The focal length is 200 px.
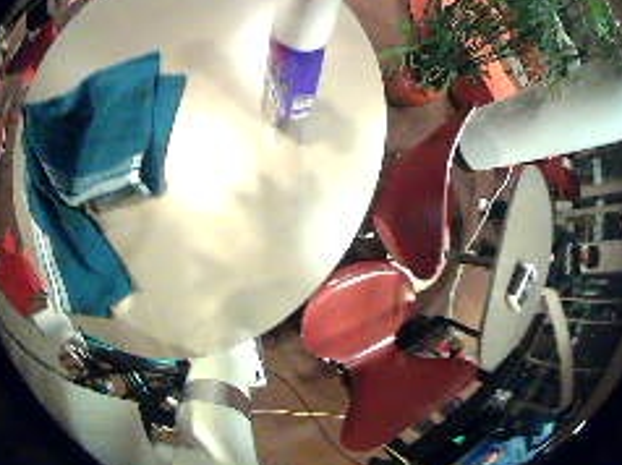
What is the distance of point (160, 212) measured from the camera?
0.772 feet

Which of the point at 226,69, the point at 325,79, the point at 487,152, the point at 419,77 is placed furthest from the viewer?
the point at 487,152

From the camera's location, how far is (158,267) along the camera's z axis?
243mm

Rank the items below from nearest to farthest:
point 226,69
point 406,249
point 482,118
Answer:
point 226,69, point 406,249, point 482,118

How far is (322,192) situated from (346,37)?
32.0 cm

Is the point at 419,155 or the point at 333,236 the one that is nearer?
the point at 333,236

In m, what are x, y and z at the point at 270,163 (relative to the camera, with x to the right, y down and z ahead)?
(-0.059, -0.096, 0.263)

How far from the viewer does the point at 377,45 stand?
3.559ft

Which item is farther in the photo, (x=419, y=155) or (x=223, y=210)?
(x=419, y=155)

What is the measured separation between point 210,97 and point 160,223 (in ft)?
0.641

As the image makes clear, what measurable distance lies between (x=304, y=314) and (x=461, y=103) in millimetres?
2478

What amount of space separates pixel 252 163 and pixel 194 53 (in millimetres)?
223

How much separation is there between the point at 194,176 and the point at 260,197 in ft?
0.318

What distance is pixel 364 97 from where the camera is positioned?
281 mm

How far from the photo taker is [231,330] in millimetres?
280

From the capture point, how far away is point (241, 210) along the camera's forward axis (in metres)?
0.263

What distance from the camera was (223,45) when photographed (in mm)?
212

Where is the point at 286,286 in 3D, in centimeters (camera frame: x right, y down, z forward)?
(-3.6, 8.0, 29.2)

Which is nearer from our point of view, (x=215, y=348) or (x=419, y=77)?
(x=215, y=348)

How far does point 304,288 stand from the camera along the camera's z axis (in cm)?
30.0

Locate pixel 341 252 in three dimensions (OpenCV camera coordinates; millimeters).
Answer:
(46, 31, 306)

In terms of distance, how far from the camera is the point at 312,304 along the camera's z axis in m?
0.742

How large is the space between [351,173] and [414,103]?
124.3 centimetres
